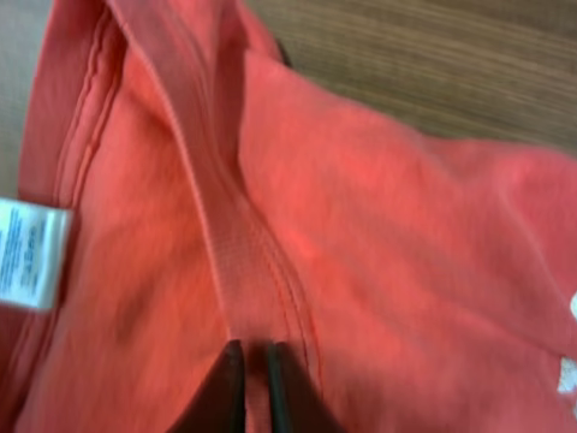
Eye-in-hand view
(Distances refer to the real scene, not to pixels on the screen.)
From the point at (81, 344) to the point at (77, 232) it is 47 mm.
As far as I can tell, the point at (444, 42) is 163 mm from the camera.
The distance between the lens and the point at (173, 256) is 158 mm.
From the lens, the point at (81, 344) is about 157 mm away.
